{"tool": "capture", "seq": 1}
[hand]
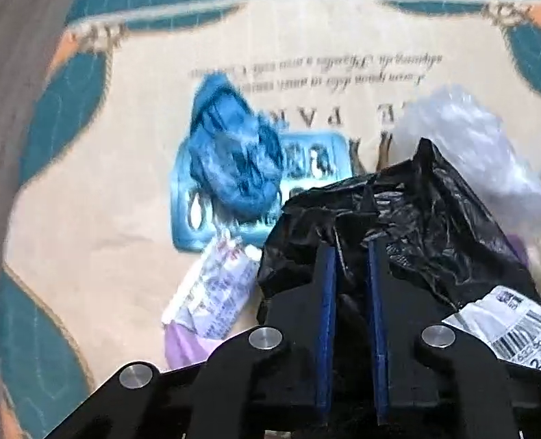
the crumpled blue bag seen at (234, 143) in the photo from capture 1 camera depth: 198 mm
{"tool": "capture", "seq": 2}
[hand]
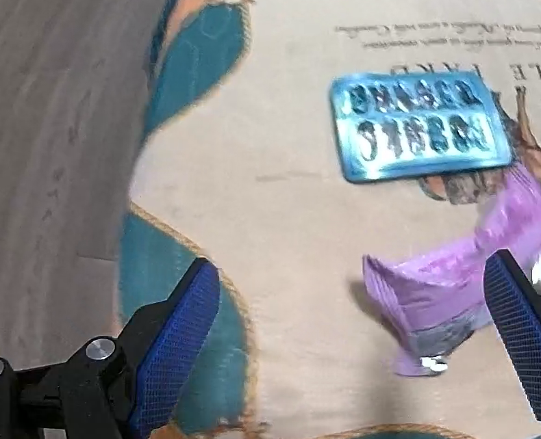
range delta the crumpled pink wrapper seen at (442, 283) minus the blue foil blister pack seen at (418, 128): -45 mm
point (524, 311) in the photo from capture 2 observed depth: 82 mm
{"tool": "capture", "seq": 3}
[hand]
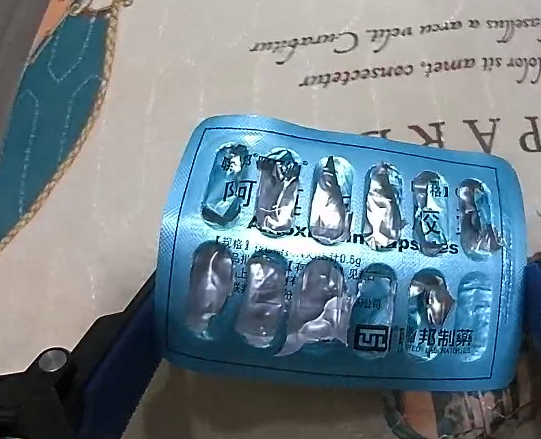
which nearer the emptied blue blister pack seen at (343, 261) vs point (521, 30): the emptied blue blister pack seen at (343, 261)
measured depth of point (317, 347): 96 mm
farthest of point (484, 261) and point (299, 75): point (299, 75)
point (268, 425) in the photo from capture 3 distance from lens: 111 mm
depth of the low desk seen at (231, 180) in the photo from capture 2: 223 mm
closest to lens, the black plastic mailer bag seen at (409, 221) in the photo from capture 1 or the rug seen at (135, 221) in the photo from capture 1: the black plastic mailer bag
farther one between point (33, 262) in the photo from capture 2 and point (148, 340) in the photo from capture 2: point (33, 262) in the photo from capture 2
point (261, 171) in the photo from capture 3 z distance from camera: 105 mm
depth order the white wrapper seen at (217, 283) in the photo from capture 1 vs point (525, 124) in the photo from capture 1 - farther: point (525, 124) in the photo from capture 1
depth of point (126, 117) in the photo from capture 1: 251 mm
